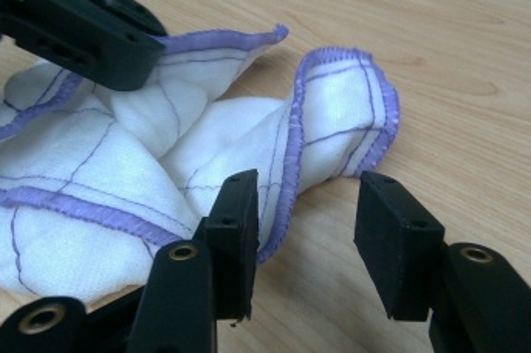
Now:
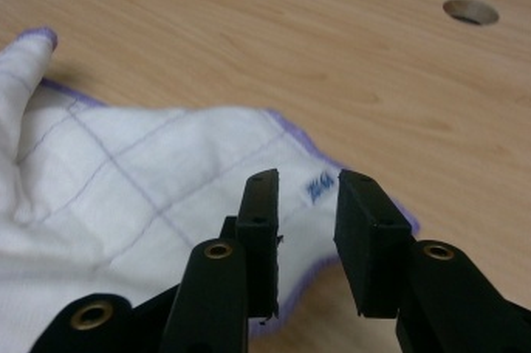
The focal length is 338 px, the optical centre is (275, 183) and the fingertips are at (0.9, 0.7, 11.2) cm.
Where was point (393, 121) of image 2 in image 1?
[524, 120]
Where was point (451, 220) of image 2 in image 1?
out of view
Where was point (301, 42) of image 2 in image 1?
[386, 19]
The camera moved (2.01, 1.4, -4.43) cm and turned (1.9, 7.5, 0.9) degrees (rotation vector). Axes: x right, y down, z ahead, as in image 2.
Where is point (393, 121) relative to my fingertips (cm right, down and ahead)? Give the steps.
Same point in image 1: (524, 120)
Lens distortion: small
With the camera's turn undone = (524, 120) rotated by (-1.9, -7.5, -0.9) degrees = (460, 133)
Disparity in x = 460 - 393 = 67 px
Pixels from centre = 460 - 275 = 185 px
Depth = (focal length * move right - pixels from centre * move ahead) / disparity = (338 * 2.01 - 185 * (-4.43)) / 67 = (679.38 - (-819.55)) / 67 = 1498.93 / 67 = 22.4 cm
Right of the camera = (x - centre x) * depth / focal length = (393 - 275) * 22.4 / 338 = 7.8 cm
Down from the camera = (y - centre y) * depth / focal length = (121 - 183) * 22.4 / 338 = -4.1 cm
From the fingertips = (right, down, depth) - fingertips = (7.8, -4.1, 22.4) - (0.9, 0.7, 11.2) = (6.9, -4.8, 11.2) cm
Between the fingers? no
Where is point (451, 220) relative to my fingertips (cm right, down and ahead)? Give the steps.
Same point in image 1: out of view, so can't triangulate
Depth by eye: about 17.8 cm
Right of the camera = (x - centre x) * depth / focal length = (451 - 275) * 17.8 / 338 = 9.3 cm
Down from the camera = (y - centre y) * depth / focal length = (220 - 183) * 17.8 / 338 = 1.9 cm
From the fingertips = (right, down, depth) - fingertips = (9.3, 1.9, 17.8) - (0.9, 0.7, 11.2) = (8.4, 1.2, 6.6) cm
Between the fingers? no
